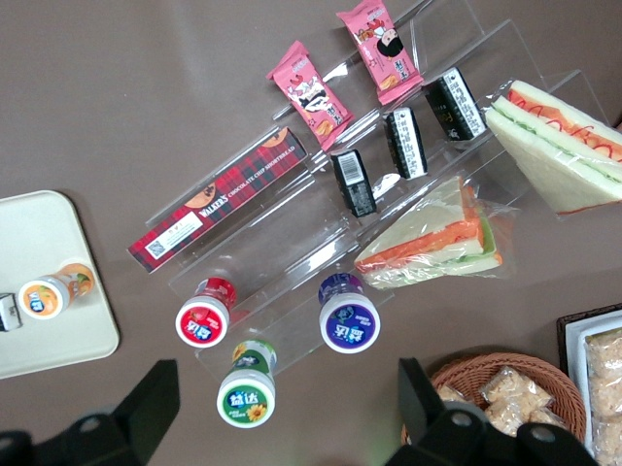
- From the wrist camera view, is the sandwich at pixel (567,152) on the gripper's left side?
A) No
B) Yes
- A)
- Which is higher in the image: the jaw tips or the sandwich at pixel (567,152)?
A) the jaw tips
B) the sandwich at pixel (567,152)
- B)
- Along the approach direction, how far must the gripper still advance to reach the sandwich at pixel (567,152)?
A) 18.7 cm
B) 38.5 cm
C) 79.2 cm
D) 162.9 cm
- A)
